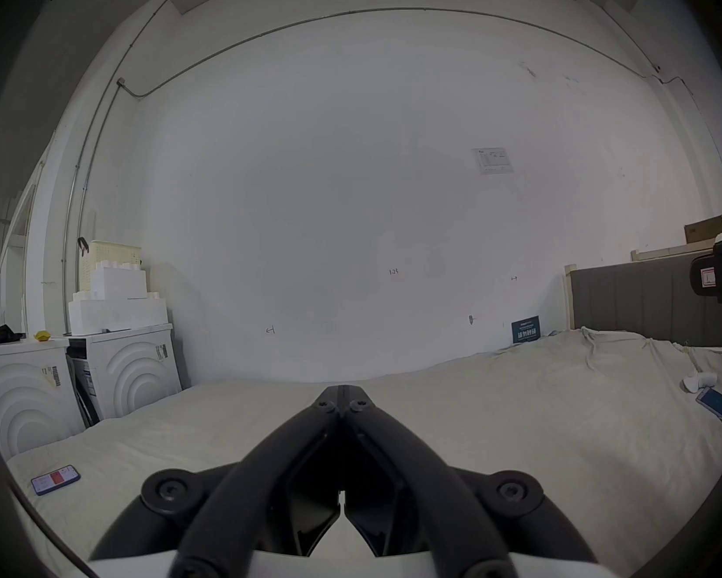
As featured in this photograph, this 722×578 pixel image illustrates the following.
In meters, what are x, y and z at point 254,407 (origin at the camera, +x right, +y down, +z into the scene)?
(-0.388, 0.448, 0.804)

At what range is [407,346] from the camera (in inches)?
44.87

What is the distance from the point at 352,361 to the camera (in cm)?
115.4

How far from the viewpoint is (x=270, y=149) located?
1.204 meters

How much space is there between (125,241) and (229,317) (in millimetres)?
1187

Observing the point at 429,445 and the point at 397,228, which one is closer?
the point at 429,445

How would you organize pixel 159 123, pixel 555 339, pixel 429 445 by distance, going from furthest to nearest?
pixel 159 123 → pixel 555 339 → pixel 429 445

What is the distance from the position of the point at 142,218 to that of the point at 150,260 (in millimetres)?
352

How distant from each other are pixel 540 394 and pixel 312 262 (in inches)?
42.03

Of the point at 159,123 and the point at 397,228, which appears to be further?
the point at 159,123

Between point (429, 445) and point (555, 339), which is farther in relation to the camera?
point (555, 339)

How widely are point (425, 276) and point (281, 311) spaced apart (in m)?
0.721

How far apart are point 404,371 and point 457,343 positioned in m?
0.285

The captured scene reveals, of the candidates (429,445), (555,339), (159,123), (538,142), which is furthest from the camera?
(159,123)

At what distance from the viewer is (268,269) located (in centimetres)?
119.4

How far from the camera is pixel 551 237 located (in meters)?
1.101

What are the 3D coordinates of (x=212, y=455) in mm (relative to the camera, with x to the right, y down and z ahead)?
(-371, 435, 466)

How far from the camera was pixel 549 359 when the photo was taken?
0.757 metres

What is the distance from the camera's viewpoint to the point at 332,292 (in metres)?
1.170

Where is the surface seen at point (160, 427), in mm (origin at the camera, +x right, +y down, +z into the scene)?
(-651, 473, 555)

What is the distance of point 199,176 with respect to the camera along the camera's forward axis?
1234mm

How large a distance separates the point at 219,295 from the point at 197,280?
186 millimetres

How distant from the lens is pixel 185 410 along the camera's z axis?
28.26 inches
